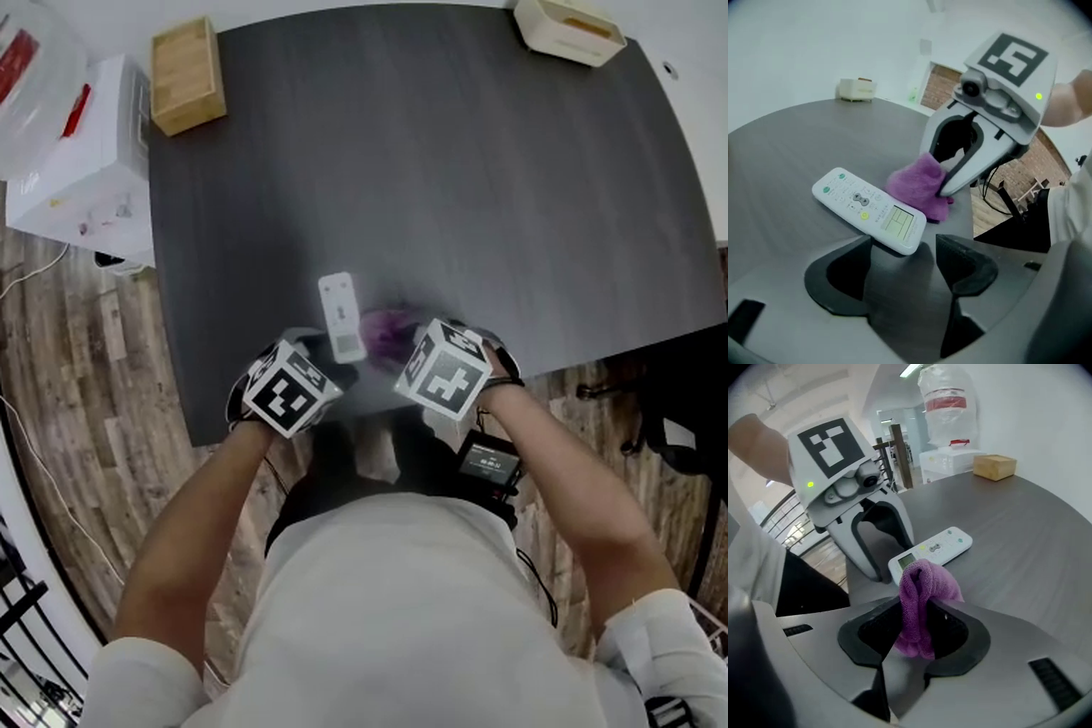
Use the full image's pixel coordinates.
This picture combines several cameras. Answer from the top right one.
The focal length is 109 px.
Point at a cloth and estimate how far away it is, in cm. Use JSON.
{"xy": [917, 186], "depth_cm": 10.2}
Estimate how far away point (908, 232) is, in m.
0.098
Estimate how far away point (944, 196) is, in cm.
11.5
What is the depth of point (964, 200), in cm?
18.6
